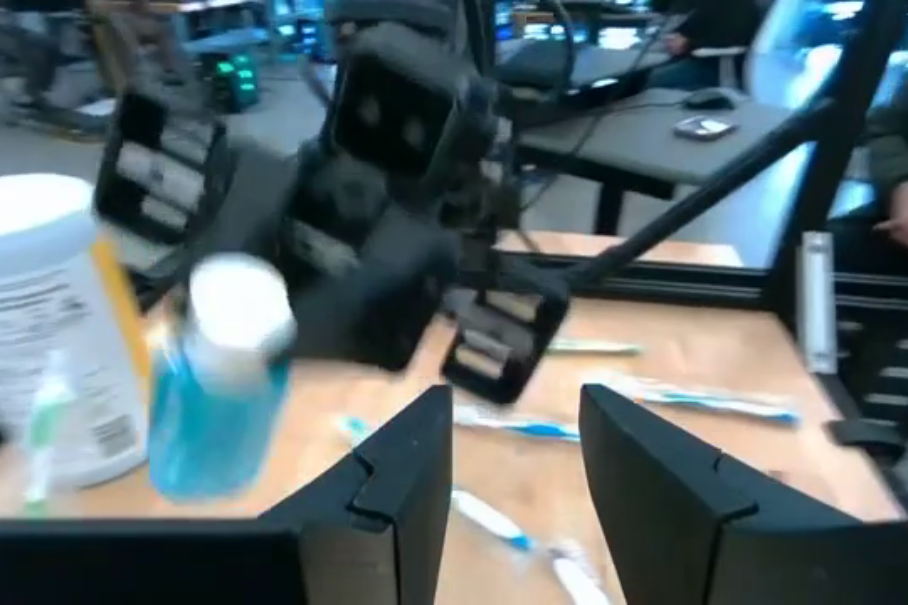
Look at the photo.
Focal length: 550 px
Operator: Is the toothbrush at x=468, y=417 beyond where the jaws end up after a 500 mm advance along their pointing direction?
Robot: nope
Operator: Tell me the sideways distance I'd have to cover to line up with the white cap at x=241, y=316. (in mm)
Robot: 63 mm to the left
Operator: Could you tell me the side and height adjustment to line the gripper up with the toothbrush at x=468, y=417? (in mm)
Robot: 7 mm to the left and 199 mm down
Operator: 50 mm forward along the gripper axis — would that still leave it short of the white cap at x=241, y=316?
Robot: nope
